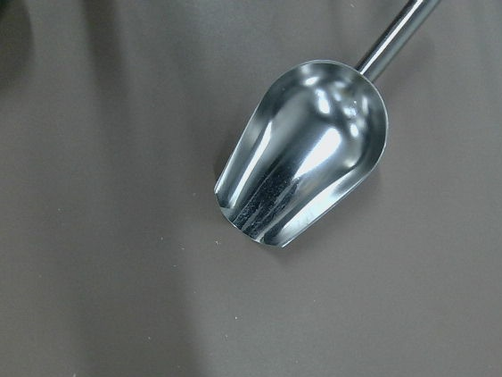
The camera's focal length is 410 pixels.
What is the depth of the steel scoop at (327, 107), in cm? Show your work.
Physical size: about 9.5 cm
Edges: (280, 77), (385, 145)
Size in pixels = sqrt((385 - 280)^2 + (145 - 77)^2) = 125 px
Depth = focal length * physical size / size in pixels = 410 * 9.5 / 125 = 31.2 cm
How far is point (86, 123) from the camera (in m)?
0.33
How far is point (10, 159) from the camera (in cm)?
32.1
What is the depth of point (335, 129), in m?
0.32
